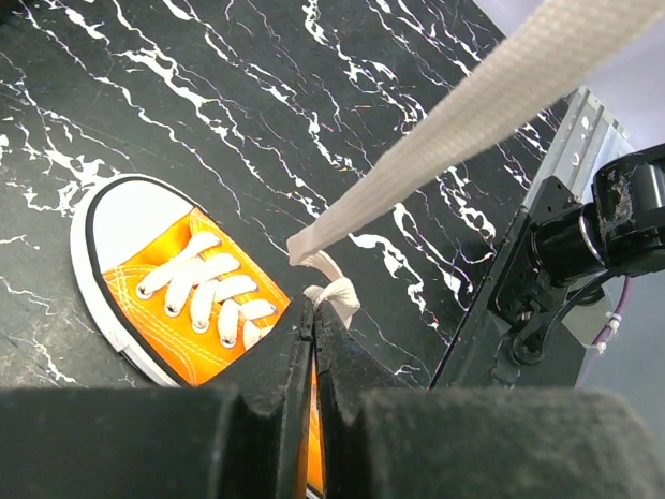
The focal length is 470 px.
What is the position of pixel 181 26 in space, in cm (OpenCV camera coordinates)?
(-11.7, -17.3, 35.6)

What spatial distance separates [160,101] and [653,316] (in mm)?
554

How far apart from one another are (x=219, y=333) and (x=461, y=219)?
0.879ft

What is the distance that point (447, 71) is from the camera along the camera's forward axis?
499 millimetres

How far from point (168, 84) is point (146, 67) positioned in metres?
0.02

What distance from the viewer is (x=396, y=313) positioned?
14.20 inches

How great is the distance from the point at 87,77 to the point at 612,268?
0.42 metres

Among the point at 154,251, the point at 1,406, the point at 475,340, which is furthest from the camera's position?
the point at 475,340

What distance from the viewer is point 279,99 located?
0.38 metres

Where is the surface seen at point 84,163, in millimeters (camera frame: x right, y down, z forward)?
(-156, -54, 286)

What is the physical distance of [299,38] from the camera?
1.351 feet

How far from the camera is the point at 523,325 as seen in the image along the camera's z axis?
41.4 centimetres

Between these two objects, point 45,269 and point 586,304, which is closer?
point 45,269

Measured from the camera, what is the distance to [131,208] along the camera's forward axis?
0.816ft

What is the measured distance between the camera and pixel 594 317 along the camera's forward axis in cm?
47.5

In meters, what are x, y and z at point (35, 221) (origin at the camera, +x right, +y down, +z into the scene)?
(-0.172, -0.016, 0.262)

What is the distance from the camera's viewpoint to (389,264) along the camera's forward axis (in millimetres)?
374

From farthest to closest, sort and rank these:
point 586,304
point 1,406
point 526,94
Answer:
1. point 586,304
2. point 526,94
3. point 1,406

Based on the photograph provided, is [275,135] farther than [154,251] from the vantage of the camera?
Yes

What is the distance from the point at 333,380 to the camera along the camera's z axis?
84 millimetres

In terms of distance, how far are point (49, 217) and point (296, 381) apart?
0.24 m

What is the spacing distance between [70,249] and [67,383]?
0.250ft

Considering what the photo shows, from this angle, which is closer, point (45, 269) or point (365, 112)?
point (45, 269)
